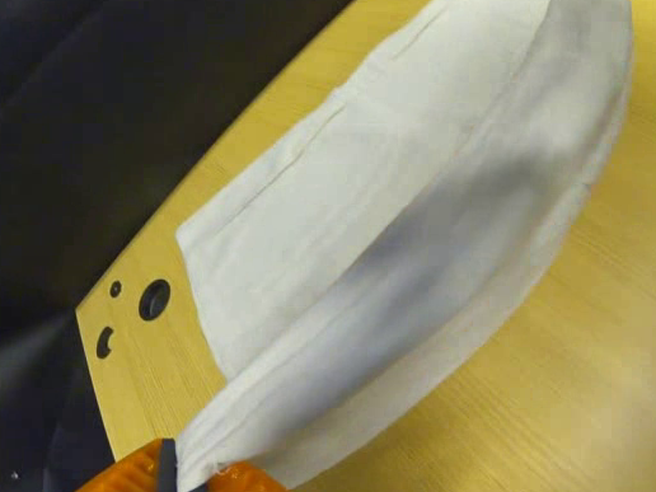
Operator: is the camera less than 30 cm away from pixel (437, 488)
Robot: Yes.
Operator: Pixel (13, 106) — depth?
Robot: 27.1 cm.
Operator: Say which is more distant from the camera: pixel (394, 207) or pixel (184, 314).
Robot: Pixel (184, 314).
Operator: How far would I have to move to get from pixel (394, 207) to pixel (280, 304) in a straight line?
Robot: 13.1 cm.
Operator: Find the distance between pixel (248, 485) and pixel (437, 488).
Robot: 16.9 cm.
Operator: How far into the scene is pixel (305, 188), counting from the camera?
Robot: 39.2 cm.
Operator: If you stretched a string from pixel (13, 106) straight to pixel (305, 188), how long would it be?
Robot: 29.7 cm.
